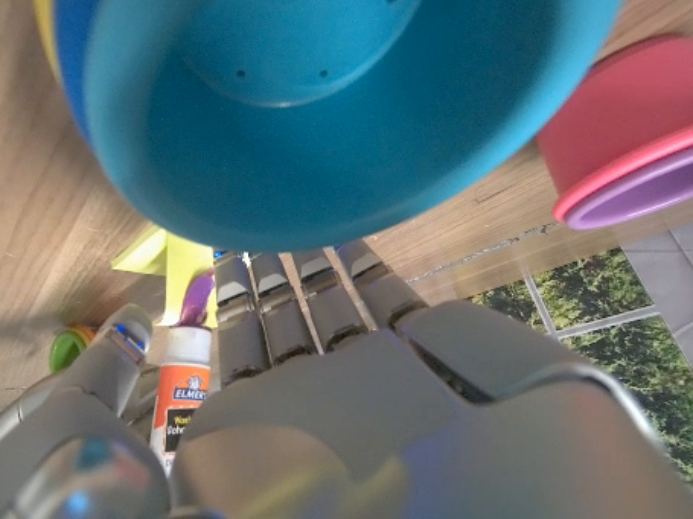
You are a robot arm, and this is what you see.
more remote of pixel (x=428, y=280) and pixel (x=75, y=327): Pixel (x=428, y=280)
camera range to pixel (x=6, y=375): 29.0cm
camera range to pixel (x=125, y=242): 15.3cm
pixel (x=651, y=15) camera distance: 13.2cm
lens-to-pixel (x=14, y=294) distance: 16.3cm
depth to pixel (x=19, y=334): 21.2cm
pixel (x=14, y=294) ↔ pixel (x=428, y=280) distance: 35.2cm
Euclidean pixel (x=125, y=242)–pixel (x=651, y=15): 21.6cm
